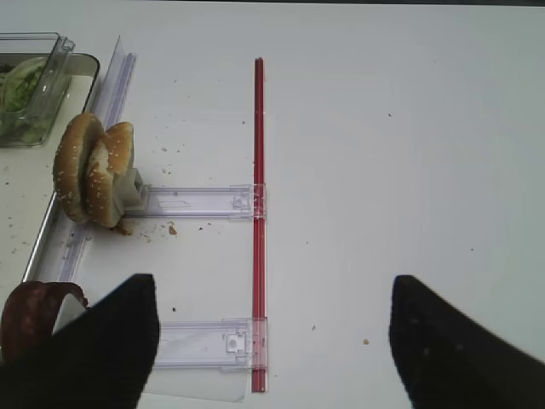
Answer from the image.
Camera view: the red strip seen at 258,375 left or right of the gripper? left
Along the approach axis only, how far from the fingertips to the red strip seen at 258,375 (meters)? 0.144 m
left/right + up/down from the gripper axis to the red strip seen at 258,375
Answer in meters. 0.011 m left; 0.171 m down
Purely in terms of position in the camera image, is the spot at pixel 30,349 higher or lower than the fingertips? lower
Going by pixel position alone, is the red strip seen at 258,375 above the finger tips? no
